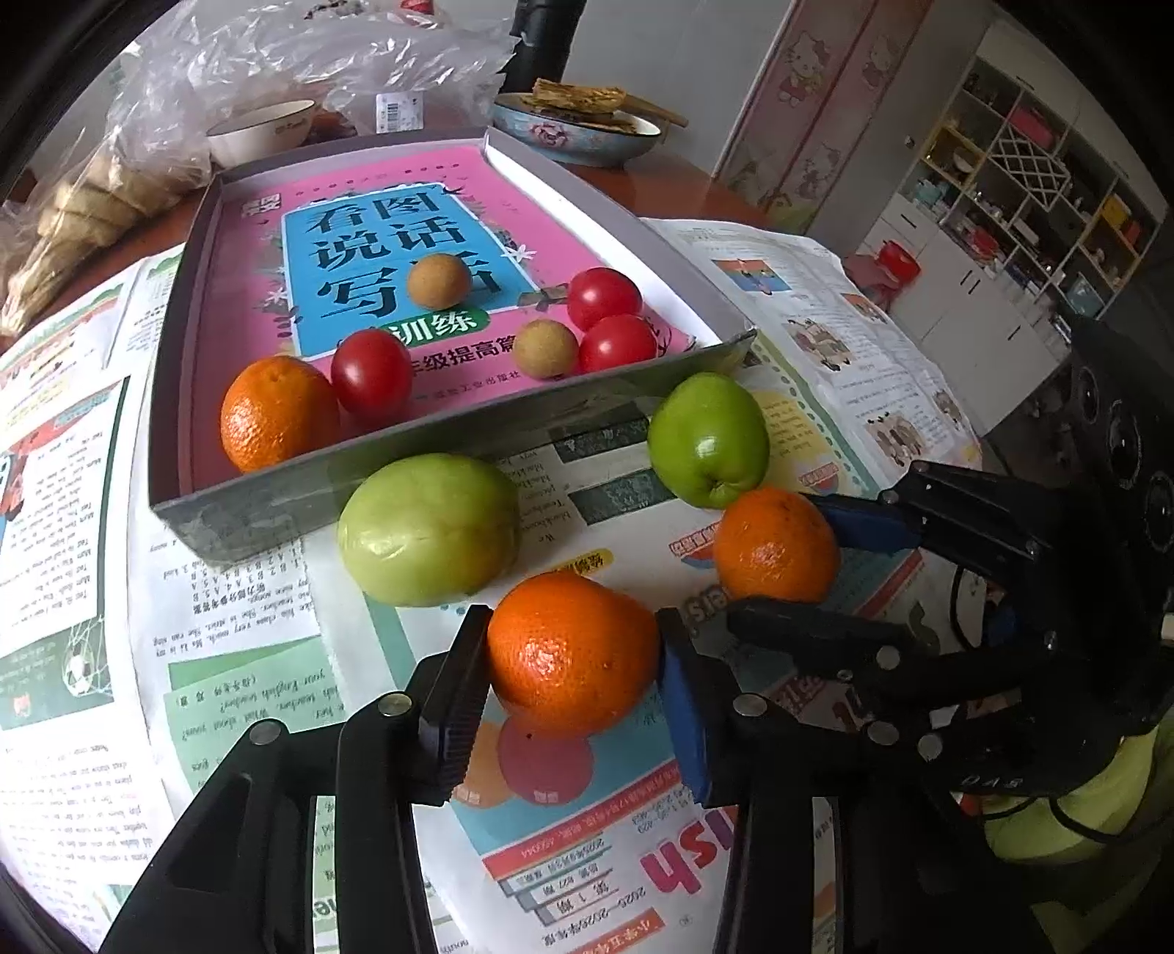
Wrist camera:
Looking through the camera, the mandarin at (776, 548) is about 0.119 m away.
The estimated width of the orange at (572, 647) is 0.039 m.
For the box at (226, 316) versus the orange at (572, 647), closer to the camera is the orange.
